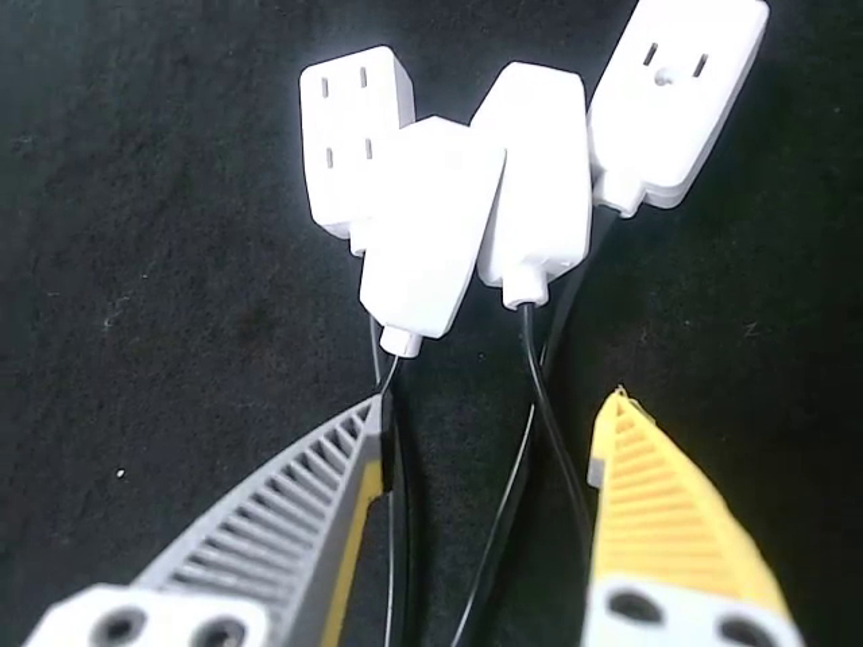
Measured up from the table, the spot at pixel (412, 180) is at 3 cm.
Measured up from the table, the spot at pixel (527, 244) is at 2 cm.
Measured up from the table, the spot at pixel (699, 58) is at 2 cm.
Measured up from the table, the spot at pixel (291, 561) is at 7 cm.
